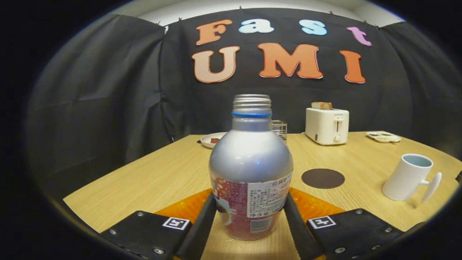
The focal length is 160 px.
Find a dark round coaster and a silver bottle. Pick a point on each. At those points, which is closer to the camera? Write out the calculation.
Dark round coaster: at (322, 179), depth ≈ 30.3 cm
Silver bottle: at (251, 167), depth ≈ 9.7 cm
Compare the depths: 9.7 < 30.3
Closer to the camera: silver bottle
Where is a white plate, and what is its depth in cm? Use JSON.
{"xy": [212, 139], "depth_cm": 65.4}
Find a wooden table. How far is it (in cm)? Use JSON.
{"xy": [161, 181], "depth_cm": 31.4}
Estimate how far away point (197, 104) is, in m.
0.97
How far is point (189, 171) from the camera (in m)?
0.38
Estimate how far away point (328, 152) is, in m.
0.47
